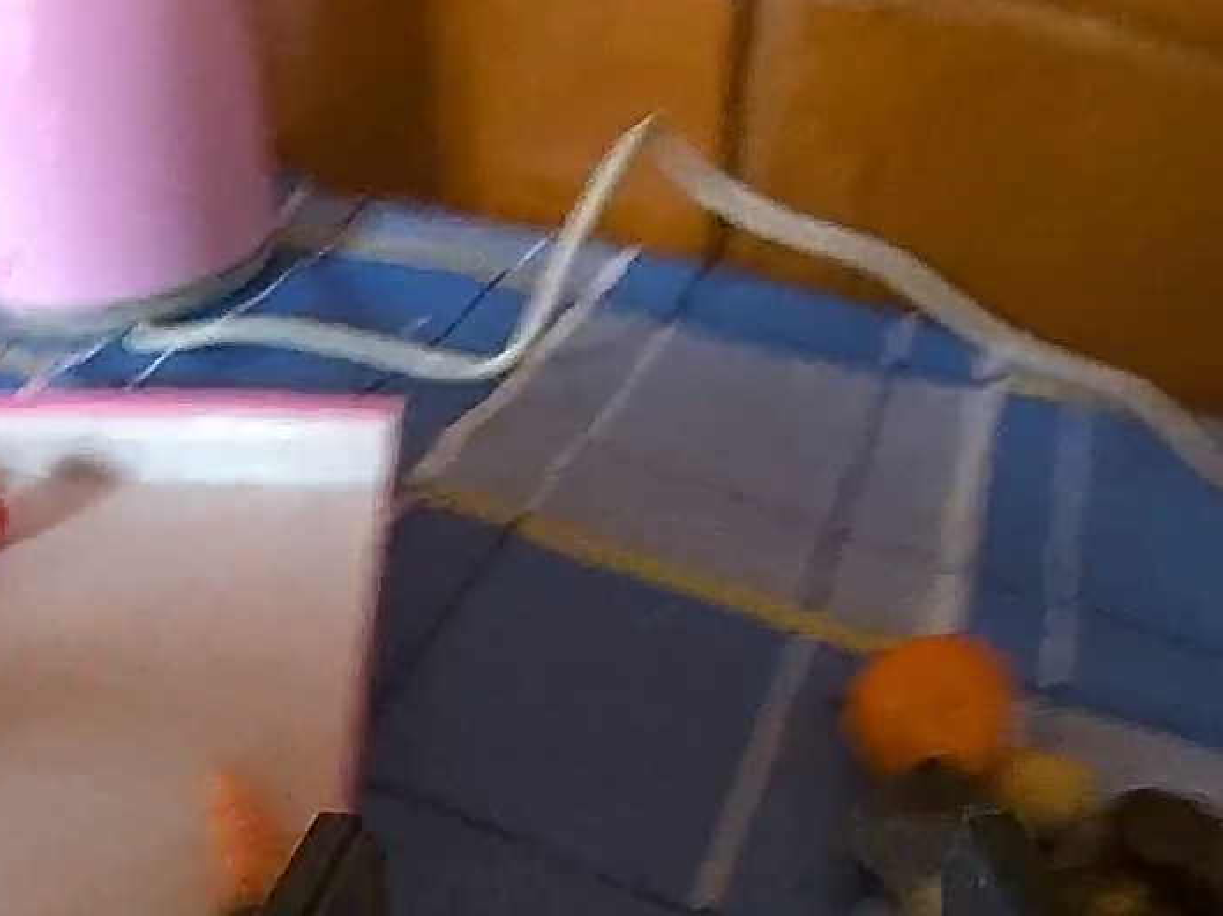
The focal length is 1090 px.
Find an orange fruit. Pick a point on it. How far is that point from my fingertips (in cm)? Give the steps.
Where the fingertips would meet: pixel (670, 837), depth ≈ 12.9 cm
Orange fruit: pixel (927, 696), depth ≈ 26.1 cm
Forward = object depth − fingertip depth = 26.1 − 12.9 = 13.2 cm
Right of the fingertips ≈ 6.5 cm
Down from the fingertips ≈ 0.3 cm
Distance = √(forward² + right² + down²) = √(13.2² + 6.5² + 0.3²) = 14.7 cm
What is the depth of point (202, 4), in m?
0.366
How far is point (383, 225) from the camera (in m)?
0.507
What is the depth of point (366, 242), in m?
0.492
